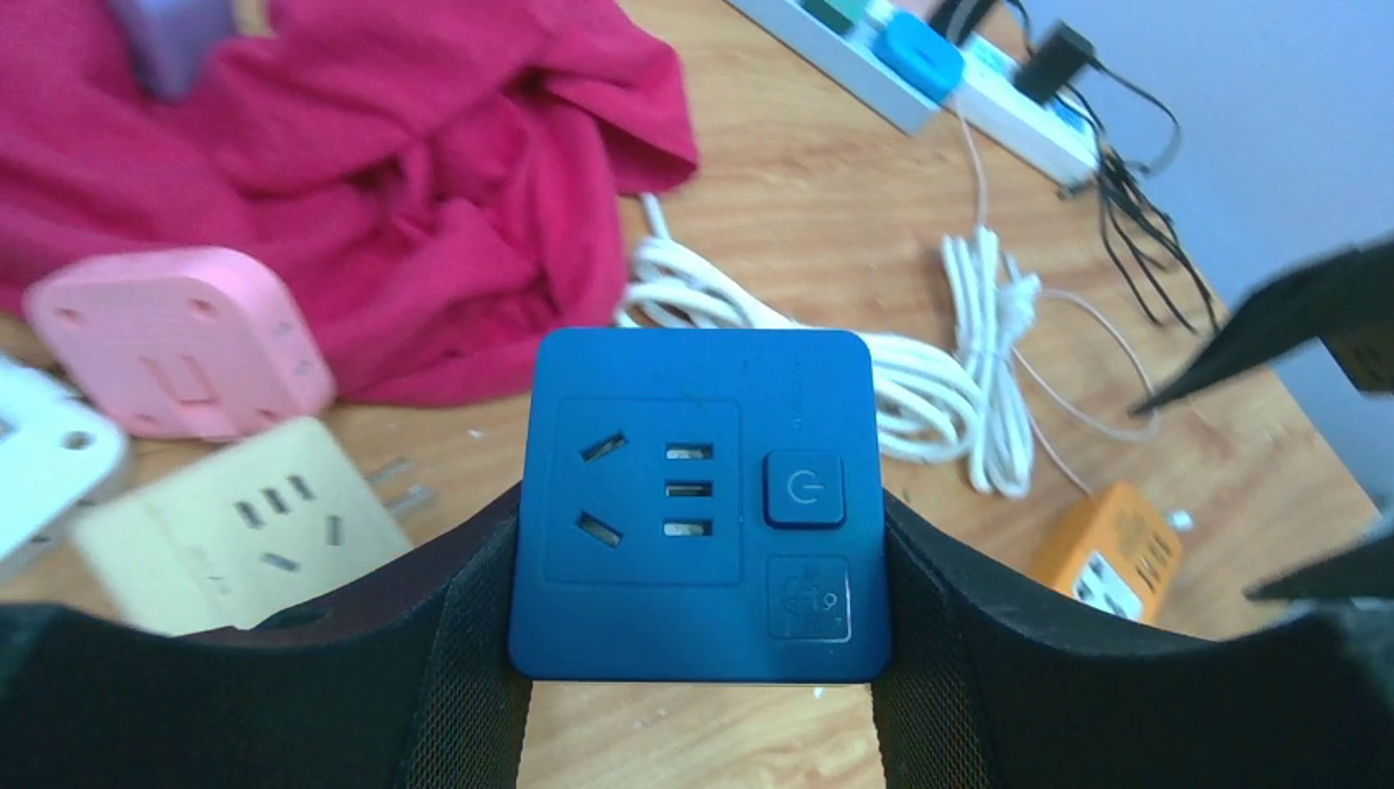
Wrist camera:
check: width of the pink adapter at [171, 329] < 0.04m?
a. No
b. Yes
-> a
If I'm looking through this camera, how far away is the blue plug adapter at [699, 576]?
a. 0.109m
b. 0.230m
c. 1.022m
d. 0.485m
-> a
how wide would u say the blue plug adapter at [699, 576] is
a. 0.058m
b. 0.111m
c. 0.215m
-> a
